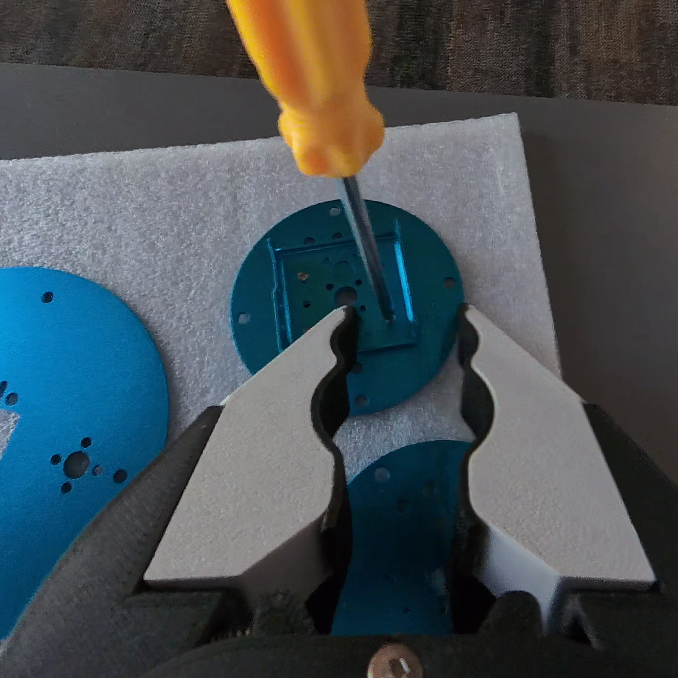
depth reading for the surface at column 521, row 318: 5.9 inches
depth reading for the surface at column 621, row 172: 6.4 inches
depth reading for the surface at column 296, row 363: 4.3 inches
depth reading for the surface at column 311, row 415: 3.7 inches
depth reading for the surface at column 543, row 252: 6.2 inches
depth reading for the surface at column 408, row 385: 5.8 inches
line length the surface at column 311, row 415 to the surface at column 621, row 172: 6.1 inches
the surface at column 653, row 654 depth value: 1.9 inches
